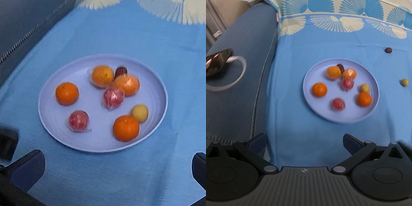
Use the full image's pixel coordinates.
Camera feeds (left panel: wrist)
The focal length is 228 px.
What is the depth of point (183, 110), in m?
0.35
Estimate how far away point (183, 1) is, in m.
0.59
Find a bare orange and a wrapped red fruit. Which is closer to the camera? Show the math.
Bare orange: pixel (67, 93), depth: about 34.6 cm
Wrapped red fruit: pixel (78, 120), depth: about 31.3 cm
Depths: 31.3 < 34.6
Closer to the camera: wrapped red fruit
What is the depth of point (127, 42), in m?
0.48
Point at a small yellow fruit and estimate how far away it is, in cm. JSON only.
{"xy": [140, 113], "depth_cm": 32.2}
